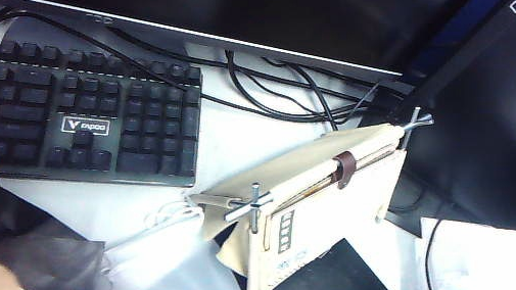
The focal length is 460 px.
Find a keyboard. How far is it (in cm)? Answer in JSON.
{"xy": [82, 123], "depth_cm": 47.1}
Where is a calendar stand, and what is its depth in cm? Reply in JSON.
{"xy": [317, 204], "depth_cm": 43.8}
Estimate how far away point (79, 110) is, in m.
0.47
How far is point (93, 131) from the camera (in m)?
0.47
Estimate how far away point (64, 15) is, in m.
0.41
